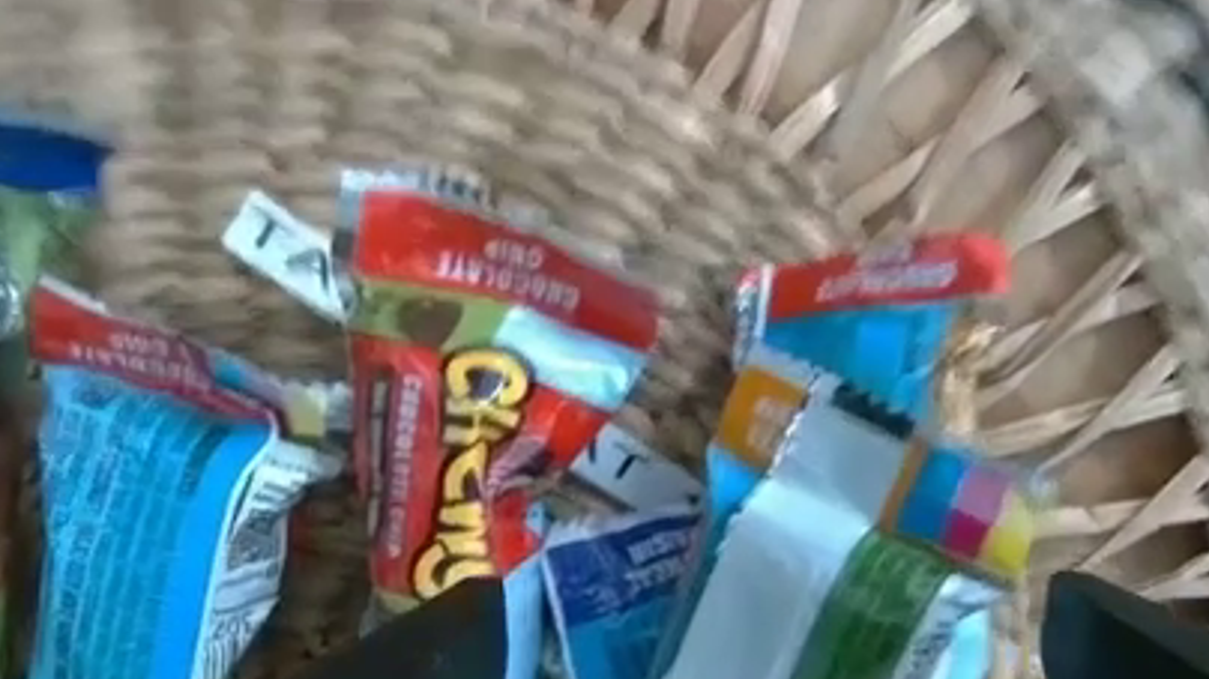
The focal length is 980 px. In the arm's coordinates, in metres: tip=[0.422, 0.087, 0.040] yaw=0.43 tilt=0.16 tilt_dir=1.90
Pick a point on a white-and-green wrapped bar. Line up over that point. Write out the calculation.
White-and-green wrapped bar: at (806, 650)
Where the gripper would land: (772, 576)
Error right in the picture ≈ 0.003 m
Error up in the picture ≈ -0.009 m
Picture right, in the arm's axes = (cos(yaw), sin(yaw)) = (cos(0.43), sin(0.43)) = (0.909, 0.417)
Picture up, in the arm's axes = (-sin(yaw), cos(yaw)) = (-0.417, 0.909)
Move = error right × picture right + error up × picture up = 0.003 × (0.909, 0.417) + (-0.009) × (-0.417, 0.909) = (0.006, -0.007) m
Goal = tip + move = (0.422, 0.087) + (0.006, -0.007) = (0.428, 0.080) m
Distance to move = √(0.006² + (-0.007)²) = 0.009 m
Already lined up (within 0.02 m)? 0.009 < 0.02, so yes
